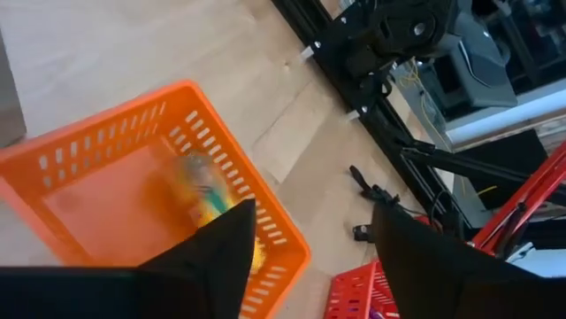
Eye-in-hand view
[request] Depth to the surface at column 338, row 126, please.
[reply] around 0.476 metres
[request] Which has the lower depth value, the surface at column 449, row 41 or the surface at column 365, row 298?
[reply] the surface at column 365, row 298
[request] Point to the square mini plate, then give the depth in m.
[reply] square mini plate not found
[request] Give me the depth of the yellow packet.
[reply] around 0.225 metres
